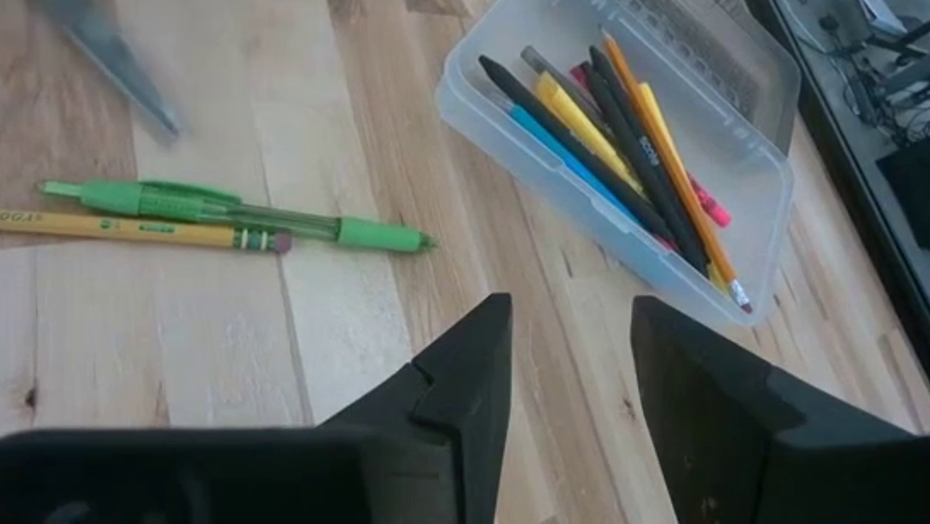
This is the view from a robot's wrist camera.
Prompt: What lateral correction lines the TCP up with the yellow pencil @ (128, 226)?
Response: Measured sideways from the fingers, the position of the yellow pencil @ (128, 226) is 0.148 m to the left.

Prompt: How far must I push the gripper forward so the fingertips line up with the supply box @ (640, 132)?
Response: The fingertips would draw level with the supply box @ (640, 132) after a forward move of 0.228 m.

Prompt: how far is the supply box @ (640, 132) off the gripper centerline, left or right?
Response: With respect to the gripper tips, the lateral displacement of the supply box @ (640, 132) is 0.059 m to the right.

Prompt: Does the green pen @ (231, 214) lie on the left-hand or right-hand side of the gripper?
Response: Relative to my fingers, the green pen @ (231, 214) is on my left.

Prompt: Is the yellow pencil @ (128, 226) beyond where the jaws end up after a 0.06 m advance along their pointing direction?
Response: yes

